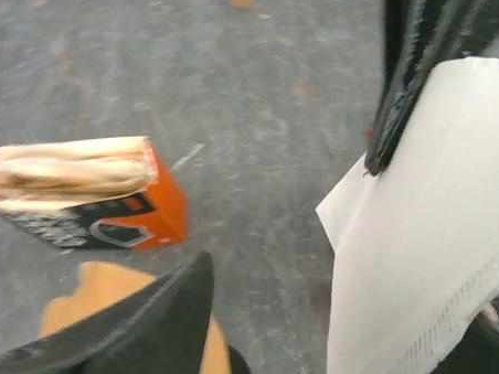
left or right to line up w/ the orange box seen at x=130, y=221? Tell me briefly. -> Pretty sure it's left.
Tell me whether the jaws would still fall short of the orange box seen at x=130, y=221 once pushed 25 cm along their axis. Yes or no? -> no
